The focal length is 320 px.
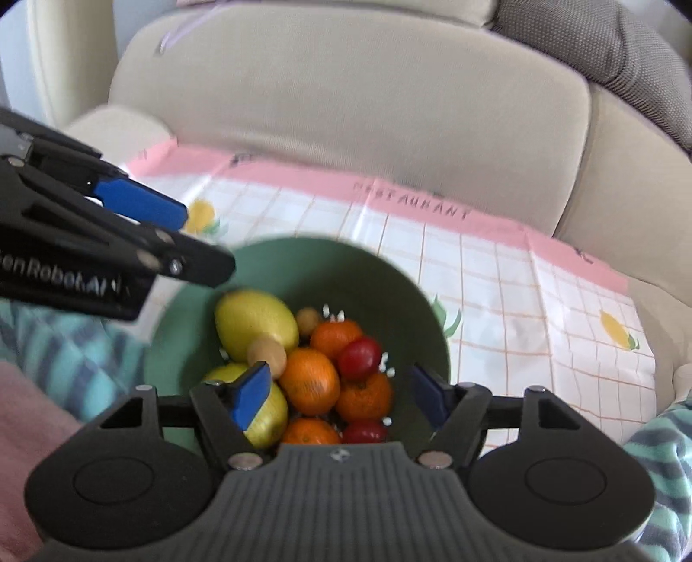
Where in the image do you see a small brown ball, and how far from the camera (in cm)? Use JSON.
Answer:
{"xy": [267, 352], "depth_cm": 20.4}

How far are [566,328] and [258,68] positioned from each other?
590mm

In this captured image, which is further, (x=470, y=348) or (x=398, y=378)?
(x=470, y=348)

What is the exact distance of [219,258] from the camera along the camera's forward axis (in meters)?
0.126

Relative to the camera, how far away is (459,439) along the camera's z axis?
0.064 meters

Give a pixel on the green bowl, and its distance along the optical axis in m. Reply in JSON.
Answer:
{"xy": [303, 264], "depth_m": 0.263}

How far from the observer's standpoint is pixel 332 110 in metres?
0.452

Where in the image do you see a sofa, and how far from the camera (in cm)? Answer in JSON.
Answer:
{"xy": [346, 100], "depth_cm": 43.9}

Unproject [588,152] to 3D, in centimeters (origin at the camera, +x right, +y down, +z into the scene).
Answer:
(40.7, -22.9, 38.2)

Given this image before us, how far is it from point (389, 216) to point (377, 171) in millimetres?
126

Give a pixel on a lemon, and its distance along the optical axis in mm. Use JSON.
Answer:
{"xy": [256, 325], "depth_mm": 226}

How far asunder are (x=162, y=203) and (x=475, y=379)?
27.3 cm

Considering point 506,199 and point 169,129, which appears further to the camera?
point 169,129

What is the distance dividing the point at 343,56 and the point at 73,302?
19.87 inches

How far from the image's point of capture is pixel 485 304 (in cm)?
32.1

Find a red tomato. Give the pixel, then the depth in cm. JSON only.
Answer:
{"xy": [360, 358], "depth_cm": 21.6}

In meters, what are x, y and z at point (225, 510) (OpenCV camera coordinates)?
(-0.018, 0.035, 0.040)

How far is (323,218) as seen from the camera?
0.384 m

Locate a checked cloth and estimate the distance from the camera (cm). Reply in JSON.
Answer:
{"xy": [510, 298], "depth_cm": 32.7}

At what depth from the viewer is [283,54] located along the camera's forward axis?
418 millimetres

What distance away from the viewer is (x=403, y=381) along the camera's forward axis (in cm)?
23.7

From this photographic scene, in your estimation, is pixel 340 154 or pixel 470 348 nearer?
pixel 470 348

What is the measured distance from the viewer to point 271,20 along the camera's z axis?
0.398 meters
